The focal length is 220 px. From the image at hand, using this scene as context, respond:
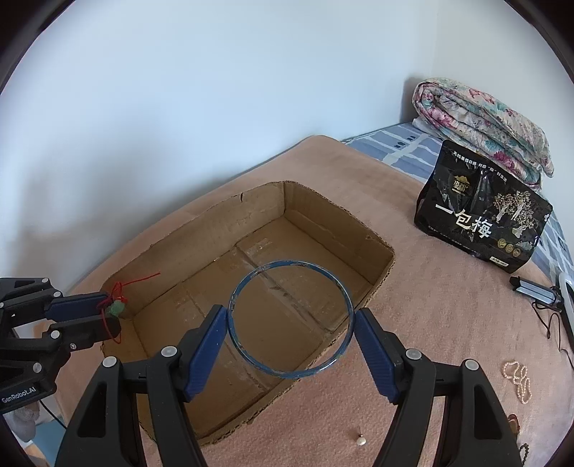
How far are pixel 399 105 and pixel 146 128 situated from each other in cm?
97.7

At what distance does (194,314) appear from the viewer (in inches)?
8.19

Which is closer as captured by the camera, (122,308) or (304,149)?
(122,308)

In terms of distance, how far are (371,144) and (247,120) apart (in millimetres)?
394

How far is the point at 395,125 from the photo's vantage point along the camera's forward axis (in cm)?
76.0

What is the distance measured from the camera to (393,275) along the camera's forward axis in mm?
250

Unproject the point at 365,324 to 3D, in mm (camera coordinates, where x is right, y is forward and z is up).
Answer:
(37, 100, -37)

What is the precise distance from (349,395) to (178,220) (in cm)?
31.9

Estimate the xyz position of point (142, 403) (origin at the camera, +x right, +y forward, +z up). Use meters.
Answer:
(-0.114, 0.112, -0.120)

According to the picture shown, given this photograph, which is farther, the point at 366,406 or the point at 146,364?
the point at 366,406

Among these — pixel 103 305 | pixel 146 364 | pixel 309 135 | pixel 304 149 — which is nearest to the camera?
pixel 146 364

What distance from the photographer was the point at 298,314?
8.35 inches

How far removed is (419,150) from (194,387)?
792 millimetres

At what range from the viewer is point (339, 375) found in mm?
177

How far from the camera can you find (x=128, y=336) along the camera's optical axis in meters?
0.170

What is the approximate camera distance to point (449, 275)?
248 mm

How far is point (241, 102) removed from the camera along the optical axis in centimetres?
31.4

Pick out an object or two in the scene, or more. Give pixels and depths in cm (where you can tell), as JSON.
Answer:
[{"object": "blue bangle", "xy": [233, 309]}, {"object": "open cardboard box", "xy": [334, 212], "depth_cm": 23.4}, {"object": "pearl strand", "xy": [518, 381]}, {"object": "pink blanket", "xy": [359, 187], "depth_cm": 37.3}, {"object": "black snack bag", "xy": [483, 223]}]
